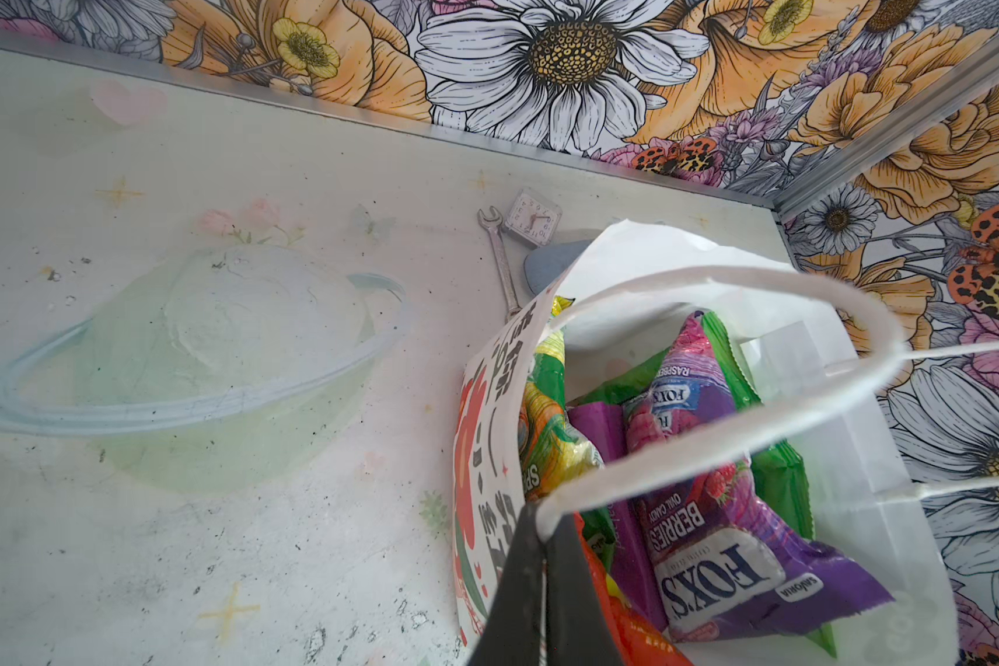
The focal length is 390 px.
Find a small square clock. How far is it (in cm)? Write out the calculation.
Position in the image: (534, 215)
Edges: (511, 207), (555, 229)
Apparent size = sqrt((555 - 511)^2 + (229 - 207)^2) = 49 px
Real size: about 5.8 cm
Depth = focal length * real size / apparent size = 390 * 5.8 / 49 = 46.2 cm
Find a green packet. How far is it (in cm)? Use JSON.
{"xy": [776, 465], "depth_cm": 23.0}
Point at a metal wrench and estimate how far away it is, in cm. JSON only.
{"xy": [488, 219], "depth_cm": 46.9}
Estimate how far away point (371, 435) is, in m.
0.34
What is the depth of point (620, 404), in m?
0.29
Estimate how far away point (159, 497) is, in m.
0.27
